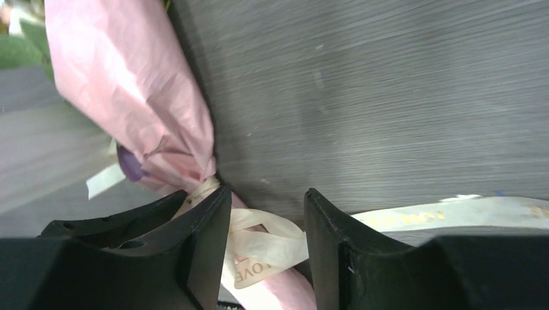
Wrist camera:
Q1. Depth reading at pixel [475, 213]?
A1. 22.2 cm.

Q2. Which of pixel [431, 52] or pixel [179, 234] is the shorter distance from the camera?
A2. Pixel [179, 234].

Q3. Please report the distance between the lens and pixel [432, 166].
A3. 22.2 cm.

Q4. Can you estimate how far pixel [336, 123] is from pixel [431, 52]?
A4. 8.4 cm.

